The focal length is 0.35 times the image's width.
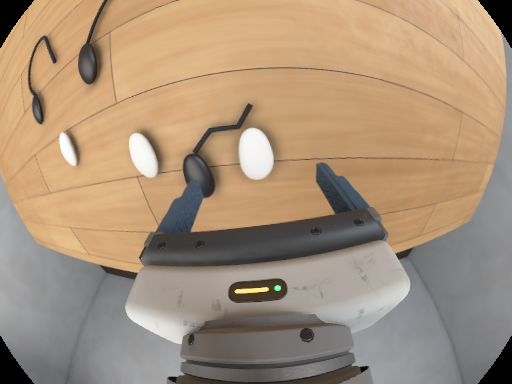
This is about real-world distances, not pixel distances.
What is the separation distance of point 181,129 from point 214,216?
0.169 metres

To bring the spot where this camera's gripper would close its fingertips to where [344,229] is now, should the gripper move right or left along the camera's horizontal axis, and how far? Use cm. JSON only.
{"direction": "right", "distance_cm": 3.6}

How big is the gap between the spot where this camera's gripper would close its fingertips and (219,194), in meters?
0.152

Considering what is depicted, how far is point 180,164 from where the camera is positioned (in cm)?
26.8

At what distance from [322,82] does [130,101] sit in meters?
0.294

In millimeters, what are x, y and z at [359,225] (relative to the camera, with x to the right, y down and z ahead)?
(45, 15, 67)

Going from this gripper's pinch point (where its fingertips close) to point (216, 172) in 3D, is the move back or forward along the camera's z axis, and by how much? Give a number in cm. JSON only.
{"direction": "forward", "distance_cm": 11.5}

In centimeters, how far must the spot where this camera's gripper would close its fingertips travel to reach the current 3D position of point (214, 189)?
13.4

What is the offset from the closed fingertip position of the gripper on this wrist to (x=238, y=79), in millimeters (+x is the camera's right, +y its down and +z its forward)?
(-25, -141, 41)

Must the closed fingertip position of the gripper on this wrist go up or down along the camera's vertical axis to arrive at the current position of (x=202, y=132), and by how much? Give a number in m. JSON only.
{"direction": "up", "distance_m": 0.077}

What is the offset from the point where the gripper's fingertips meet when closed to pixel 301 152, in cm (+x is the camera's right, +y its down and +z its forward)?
(6.9, -5.0, 9.9)

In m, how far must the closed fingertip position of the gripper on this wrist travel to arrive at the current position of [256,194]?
0.139

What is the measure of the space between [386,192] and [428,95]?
0.232m

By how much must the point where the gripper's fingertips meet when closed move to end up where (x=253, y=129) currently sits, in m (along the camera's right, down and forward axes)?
(-0.005, -0.073, 0.063)

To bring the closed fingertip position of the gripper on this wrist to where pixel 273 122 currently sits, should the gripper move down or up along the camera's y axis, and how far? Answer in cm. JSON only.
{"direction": "up", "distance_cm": 8.8}

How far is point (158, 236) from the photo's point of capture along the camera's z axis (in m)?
0.080

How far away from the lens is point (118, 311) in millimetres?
1433

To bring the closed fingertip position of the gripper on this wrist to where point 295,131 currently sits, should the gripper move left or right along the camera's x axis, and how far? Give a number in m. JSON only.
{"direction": "right", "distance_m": 0.056}

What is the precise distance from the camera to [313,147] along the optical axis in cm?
25.8

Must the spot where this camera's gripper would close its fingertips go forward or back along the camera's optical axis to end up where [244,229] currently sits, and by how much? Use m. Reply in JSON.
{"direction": "back", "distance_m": 0.086}
